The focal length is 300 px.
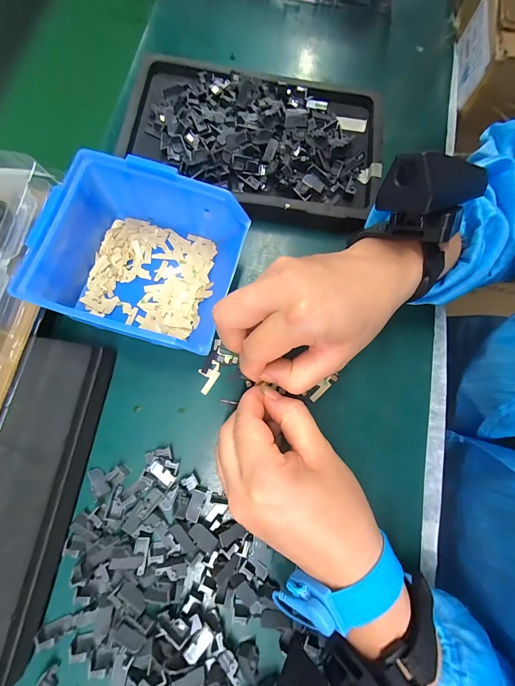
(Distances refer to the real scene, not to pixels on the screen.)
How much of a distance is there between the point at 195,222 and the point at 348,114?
0.682ft

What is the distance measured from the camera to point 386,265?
0.180 meters

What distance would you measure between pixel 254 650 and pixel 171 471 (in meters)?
0.134

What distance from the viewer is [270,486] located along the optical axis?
0.483 ft

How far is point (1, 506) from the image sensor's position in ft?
0.640

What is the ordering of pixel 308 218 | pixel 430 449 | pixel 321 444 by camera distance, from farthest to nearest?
1. pixel 308 218
2. pixel 430 449
3. pixel 321 444

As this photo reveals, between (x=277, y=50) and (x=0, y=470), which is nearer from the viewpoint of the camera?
(x=0, y=470)

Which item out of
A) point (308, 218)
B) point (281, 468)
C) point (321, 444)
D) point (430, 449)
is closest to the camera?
point (281, 468)

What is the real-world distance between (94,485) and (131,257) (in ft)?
0.614

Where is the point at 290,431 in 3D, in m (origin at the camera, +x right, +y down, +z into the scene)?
(0.020, 0.054, 0.181)

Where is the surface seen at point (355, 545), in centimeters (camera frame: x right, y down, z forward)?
(5.0, 10.2, 15.0)

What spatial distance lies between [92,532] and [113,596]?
1.72 inches

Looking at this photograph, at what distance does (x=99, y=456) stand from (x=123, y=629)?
114 millimetres

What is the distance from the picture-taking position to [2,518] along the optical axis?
19.4 centimetres

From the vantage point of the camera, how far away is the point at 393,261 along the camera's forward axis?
0.184m

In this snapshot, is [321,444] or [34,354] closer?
[321,444]

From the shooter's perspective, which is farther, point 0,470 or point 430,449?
point 430,449

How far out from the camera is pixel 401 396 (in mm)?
259

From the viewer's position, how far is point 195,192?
0.735ft

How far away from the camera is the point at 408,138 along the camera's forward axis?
323mm

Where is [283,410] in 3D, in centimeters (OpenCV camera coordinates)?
(1.6, 4.2, 18.4)

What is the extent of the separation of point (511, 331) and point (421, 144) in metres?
0.233

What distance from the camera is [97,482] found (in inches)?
8.77
